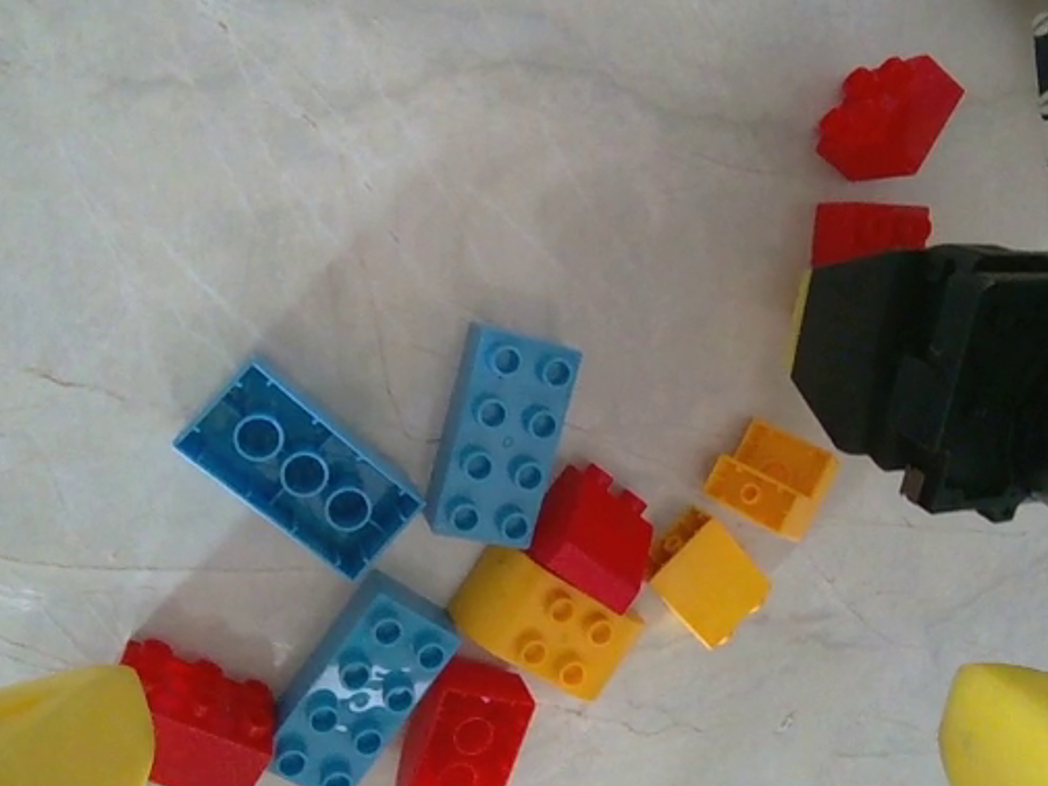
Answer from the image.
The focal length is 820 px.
### What's the distance between the blue lego @ (516, 377) and the red lego @ (211, 718)? Roughly is fine.
roughly 13cm

### Let's figure out how wide the blue brick @ (275, 450) is. Roughly is fine.
roughly 3cm

### how far away is the yellow brick @ (516, 610) from the camera in this shot
Roughly is fine.
roughly 26cm

### Guess how far the blue lego @ (516, 377) is from the lens. Roughly is fine.
roughly 24cm

### Sanity check: how long is the blue brick @ (275, 450) really? Roughly is fine.
roughly 6cm

### Grasp planning: width of the blue lego @ (516, 377)? Roughly is fine.
roughly 3cm

